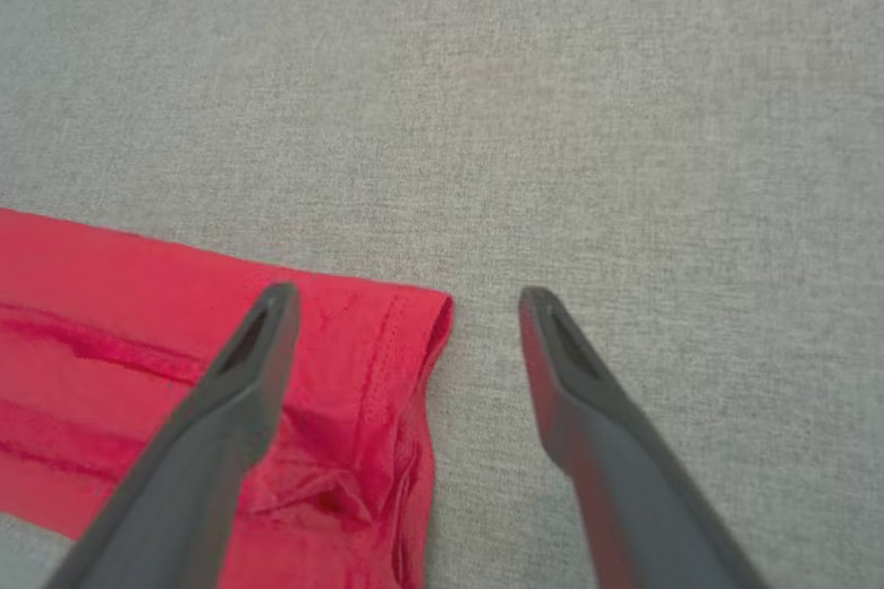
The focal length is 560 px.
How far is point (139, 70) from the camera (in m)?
0.292
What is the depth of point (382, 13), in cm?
25.0
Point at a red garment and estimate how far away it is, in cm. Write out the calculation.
Pixel: (33, 326)
Edges: (64, 534), (135, 236)
Size in pixels = sqrt((135 - 64)^2 + (534 - 236)^2) = 306 px
Actual size ≈ 12.2 cm
Distance = focal length * actual size / size in pixels = 560 * 12.2 / 306 = 22.3 cm
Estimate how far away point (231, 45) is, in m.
0.275
